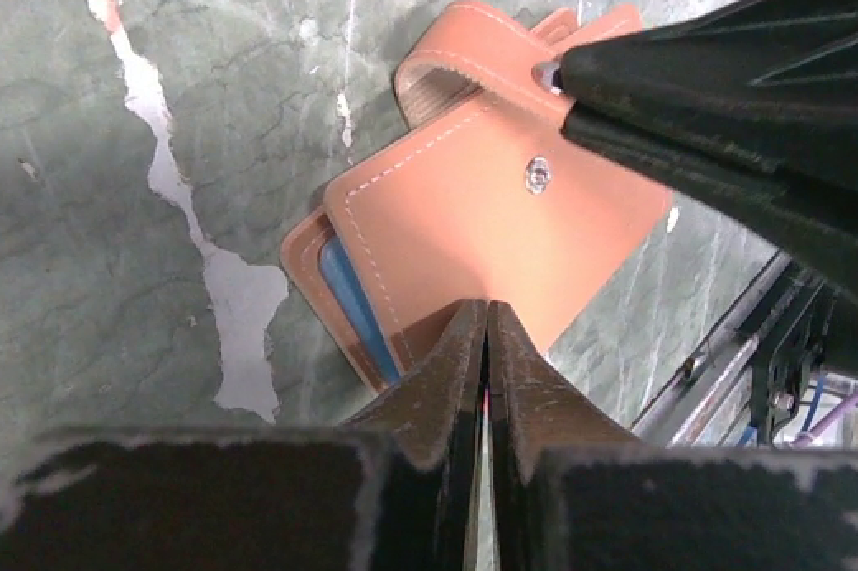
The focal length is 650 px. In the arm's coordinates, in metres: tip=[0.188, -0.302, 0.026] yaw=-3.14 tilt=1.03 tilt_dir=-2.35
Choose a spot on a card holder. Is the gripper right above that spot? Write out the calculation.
Card holder: pixel (480, 207)
Going straight down, the gripper lands at: (437, 301)
Gap right in the image ≈ -0.006 m, after correcting for the viewing angle (in raw pixels, the point is right of the landing spot)
Gap up in the image ≈ 0.027 m
Image right, in the arm's axes = (cos(yaw), sin(yaw)) = (cos(-3.14), sin(-3.14)) = (-1.000, -0.002)
Image up, in the arm's axes = (-sin(yaw), cos(yaw)) = (0.002, -1.000)
Move = gap right · image right + gap up · image up = -0.006 · (-1.000, -0.002) + 0.027 · (0.002, -1.000) = (0.006, -0.027) m
Goal = tip + move = (0.188, -0.302) + (0.006, -0.027) = (0.194, -0.329) m
Length of the move = √(0.006² + (-0.027)²) = 0.028 m
Lined up (within 0.02 m)? 0.028 ≥ 0.02, so no
